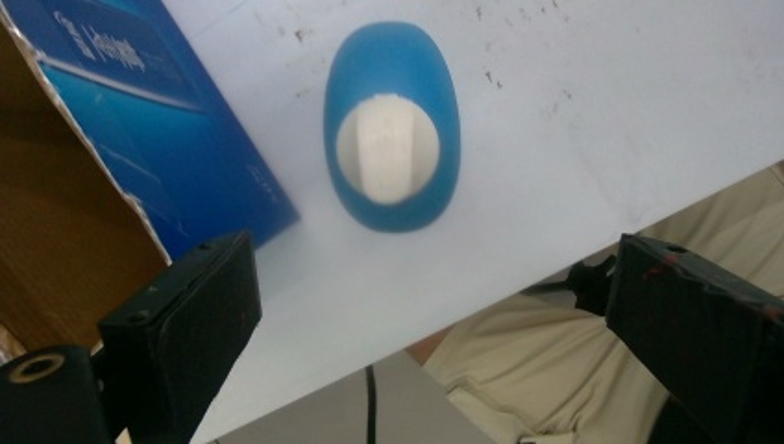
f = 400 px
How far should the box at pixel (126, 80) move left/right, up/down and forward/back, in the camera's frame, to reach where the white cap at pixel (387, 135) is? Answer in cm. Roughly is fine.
right 13 cm / down 5 cm / back 8 cm
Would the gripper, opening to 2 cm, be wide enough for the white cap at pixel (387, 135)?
no
